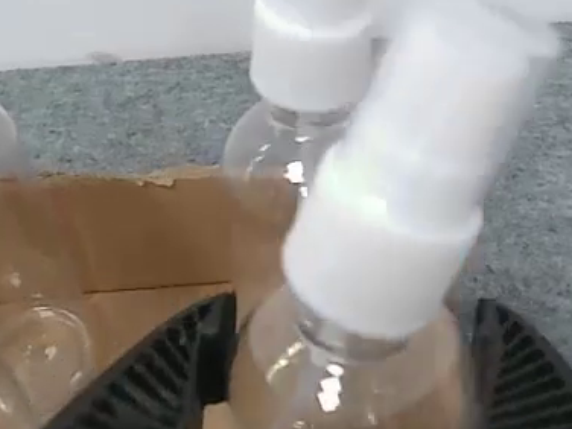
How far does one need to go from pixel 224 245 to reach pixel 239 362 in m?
0.102

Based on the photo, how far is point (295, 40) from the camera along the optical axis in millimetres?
122

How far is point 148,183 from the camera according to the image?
0.201m

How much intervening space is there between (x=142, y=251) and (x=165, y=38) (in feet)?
0.466

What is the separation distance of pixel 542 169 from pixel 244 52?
149mm

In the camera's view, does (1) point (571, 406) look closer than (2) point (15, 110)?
Yes

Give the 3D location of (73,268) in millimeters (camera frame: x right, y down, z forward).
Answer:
(-67, 17, 224)

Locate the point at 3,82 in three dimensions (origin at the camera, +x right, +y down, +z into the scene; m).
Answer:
(-0.129, -0.061, 0.321)

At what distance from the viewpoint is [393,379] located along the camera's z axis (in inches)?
4.06

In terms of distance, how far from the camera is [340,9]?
12.0 centimetres

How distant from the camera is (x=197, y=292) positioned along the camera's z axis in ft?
0.756

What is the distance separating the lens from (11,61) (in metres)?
0.330

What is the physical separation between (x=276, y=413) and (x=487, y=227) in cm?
14.9

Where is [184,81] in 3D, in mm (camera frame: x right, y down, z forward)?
(-46, -61, 313)

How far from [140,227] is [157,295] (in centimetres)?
2.9

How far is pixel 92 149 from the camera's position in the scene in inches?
11.38

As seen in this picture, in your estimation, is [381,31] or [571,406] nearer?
[571,406]

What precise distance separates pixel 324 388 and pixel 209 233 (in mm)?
116

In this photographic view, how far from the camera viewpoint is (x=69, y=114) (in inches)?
12.03

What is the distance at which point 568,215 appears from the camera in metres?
0.240
